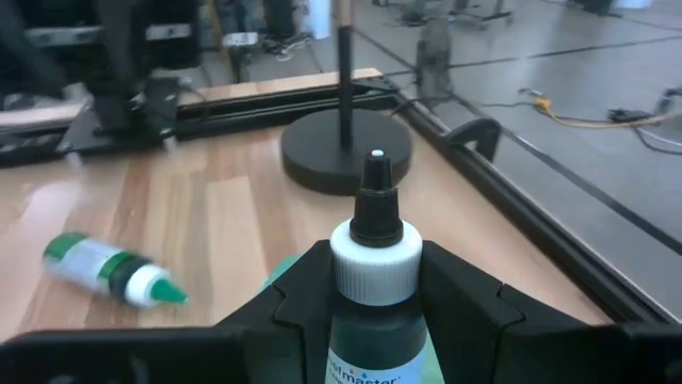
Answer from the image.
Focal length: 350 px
Q: Which one's further back, the white cap near (377, 271) or the bottle near (104, 268)?
A) the bottle
B) the white cap
A: A) the bottle
Q: Check whether the width of the bottle near (104, 268) is under 0.02 metres.
A) Yes
B) No
A: B) No
